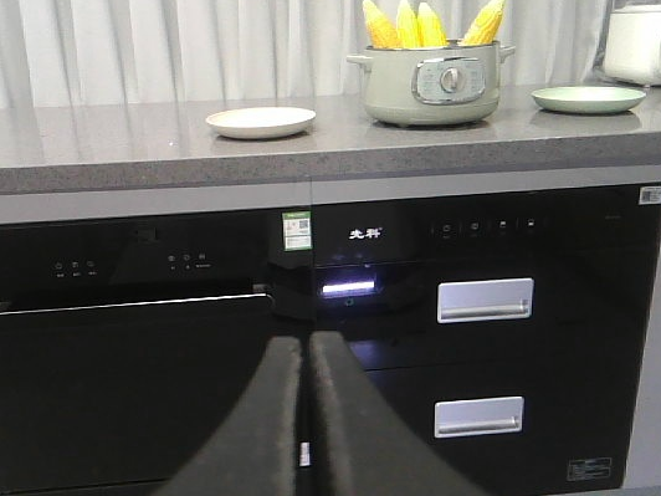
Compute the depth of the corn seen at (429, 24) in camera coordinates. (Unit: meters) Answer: 1.166 meters
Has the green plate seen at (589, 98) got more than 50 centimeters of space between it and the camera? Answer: Yes
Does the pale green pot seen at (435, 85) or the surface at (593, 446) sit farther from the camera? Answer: The surface at (593, 446)
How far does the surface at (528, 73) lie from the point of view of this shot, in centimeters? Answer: 158.1 centimeters
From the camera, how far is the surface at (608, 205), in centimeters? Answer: 103.9 centimeters
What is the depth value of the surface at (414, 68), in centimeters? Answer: 101.3 centimeters
